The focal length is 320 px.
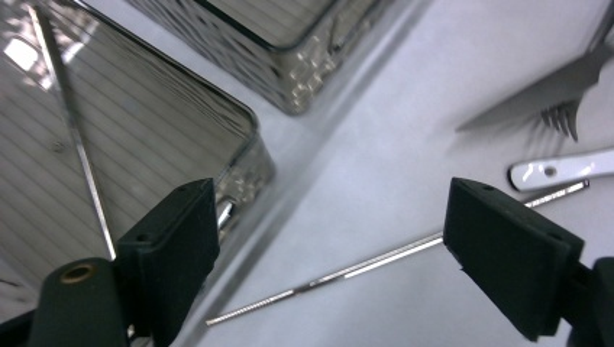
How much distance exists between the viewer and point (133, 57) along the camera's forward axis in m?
0.214

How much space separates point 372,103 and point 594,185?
0.474 feet

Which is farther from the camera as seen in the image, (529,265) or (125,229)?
(125,229)

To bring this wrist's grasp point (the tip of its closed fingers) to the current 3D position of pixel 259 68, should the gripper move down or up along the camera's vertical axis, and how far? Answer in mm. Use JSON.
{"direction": "up", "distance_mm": 63}

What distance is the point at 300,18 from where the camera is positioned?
8.75 inches

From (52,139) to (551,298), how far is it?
0.271 metres

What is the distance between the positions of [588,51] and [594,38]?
0.038ft

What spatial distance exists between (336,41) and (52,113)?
7.81 inches

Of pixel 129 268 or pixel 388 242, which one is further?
pixel 388 242

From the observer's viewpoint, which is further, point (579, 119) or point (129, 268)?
point (579, 119)

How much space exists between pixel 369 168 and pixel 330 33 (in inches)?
3.31

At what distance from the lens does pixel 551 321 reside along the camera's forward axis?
0.068 meters

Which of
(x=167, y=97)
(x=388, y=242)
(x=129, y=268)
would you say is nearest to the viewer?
(x=129, y=268)

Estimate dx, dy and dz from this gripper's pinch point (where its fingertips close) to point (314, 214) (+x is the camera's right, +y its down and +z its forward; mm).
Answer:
(-5, 18, 82)

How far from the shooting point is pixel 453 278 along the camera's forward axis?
18.5 centimetres

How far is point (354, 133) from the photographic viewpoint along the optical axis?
20.5 centimetres

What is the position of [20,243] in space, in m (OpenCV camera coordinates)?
(-0.181, 0.044, 0.197)

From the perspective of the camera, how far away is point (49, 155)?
0.683 feet

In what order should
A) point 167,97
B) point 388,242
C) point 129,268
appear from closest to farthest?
point 129,268 < point 388,242 < point 167,97

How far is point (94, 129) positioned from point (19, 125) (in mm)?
54

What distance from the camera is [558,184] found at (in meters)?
0.192

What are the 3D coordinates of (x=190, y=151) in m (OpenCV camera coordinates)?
(-0.076, -0.015, 0.205)

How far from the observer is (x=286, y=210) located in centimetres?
19.7

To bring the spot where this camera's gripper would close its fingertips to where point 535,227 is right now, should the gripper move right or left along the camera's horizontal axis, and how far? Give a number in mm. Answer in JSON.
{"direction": "right", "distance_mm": 41}

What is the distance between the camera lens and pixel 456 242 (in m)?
0.095

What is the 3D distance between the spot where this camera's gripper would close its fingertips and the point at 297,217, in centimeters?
8.6

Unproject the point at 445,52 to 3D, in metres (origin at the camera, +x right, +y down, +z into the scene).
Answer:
(0.095, -0.083, 0.214)
